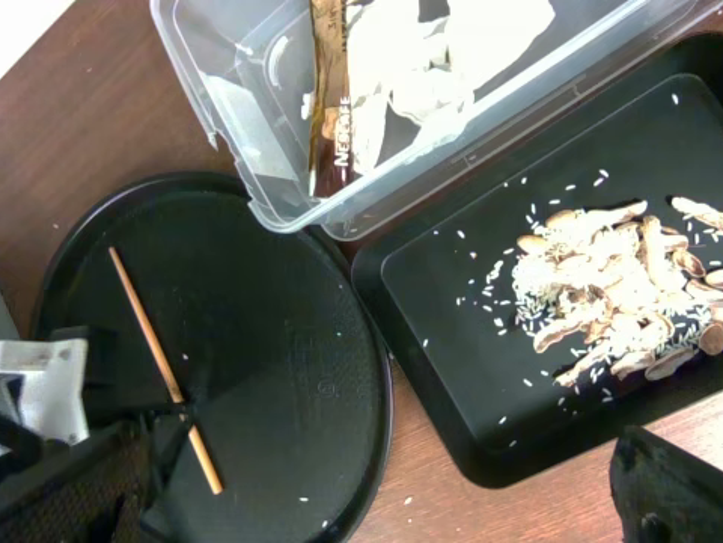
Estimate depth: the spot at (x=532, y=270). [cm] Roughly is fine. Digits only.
34

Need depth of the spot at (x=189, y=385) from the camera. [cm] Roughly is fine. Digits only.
44

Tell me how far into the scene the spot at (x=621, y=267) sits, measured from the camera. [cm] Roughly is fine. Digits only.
32

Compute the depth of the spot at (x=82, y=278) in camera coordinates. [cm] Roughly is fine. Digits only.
47

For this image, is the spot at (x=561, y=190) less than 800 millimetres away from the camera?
yes

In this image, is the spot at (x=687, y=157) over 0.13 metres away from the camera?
yes

